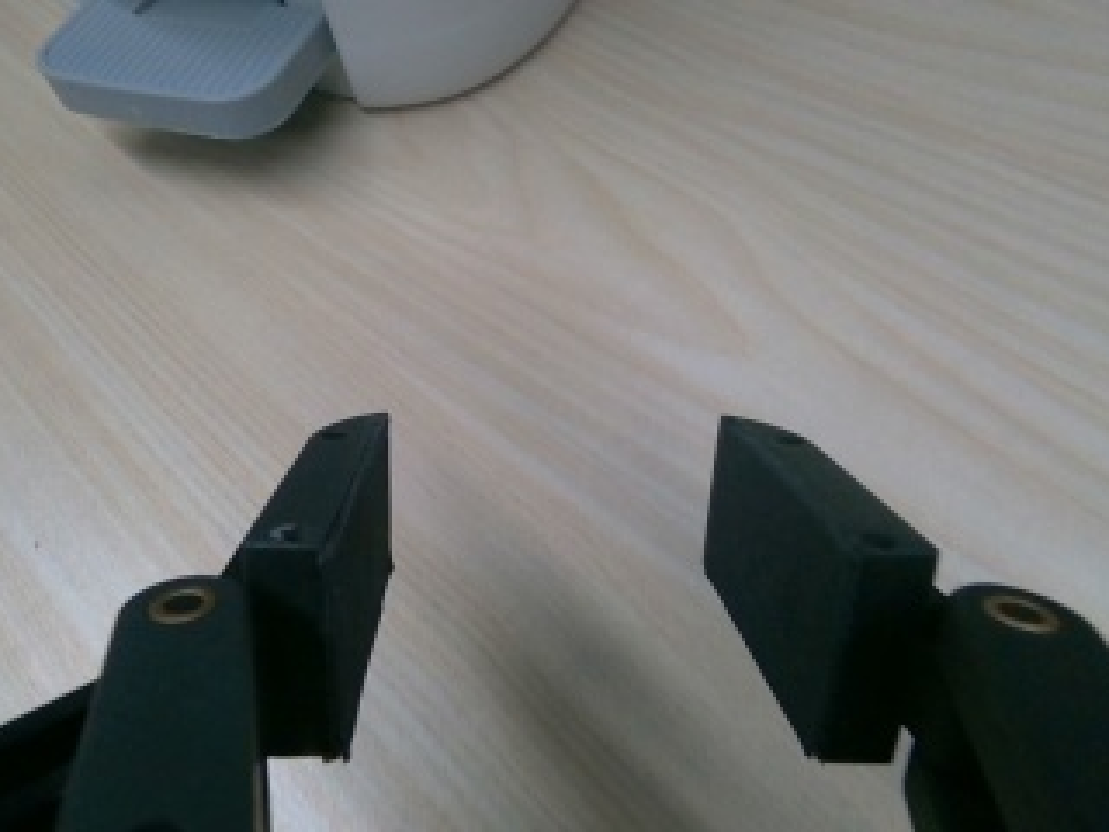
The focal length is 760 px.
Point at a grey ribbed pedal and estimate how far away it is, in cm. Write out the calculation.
Location: (206, 67)
Edge pixels: (43, 69), (324, 69)
Apparent span = 324 - 43 = 281 px
Physical span: about 6.8 cm
Distance = focal length * physical span / apparent span = 760 * 6.8 / 281 = 18.4 cm
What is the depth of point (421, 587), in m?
0.139
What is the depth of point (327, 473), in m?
0.084
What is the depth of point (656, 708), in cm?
12.5
